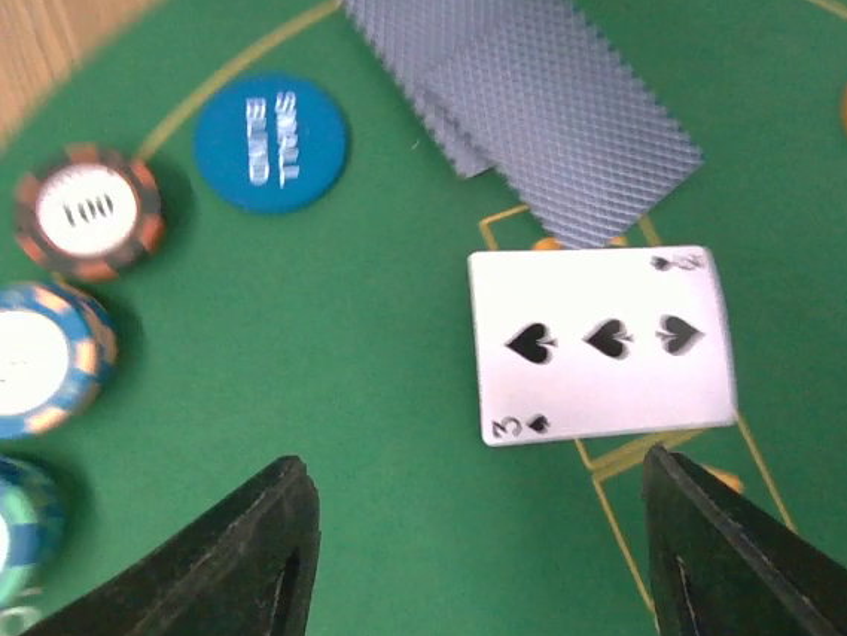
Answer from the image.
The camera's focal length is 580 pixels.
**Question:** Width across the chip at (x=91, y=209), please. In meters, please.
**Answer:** around 0.040 meters

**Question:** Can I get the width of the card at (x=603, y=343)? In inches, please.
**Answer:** around 2.4 inches

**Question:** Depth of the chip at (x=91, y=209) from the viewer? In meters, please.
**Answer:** around 0.168 meters

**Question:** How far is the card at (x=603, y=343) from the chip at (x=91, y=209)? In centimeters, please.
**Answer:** around 16.0 centimeters

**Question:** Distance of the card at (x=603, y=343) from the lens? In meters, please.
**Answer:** around 0.189 meters

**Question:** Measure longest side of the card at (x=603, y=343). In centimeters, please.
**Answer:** around 8.7 centimeters

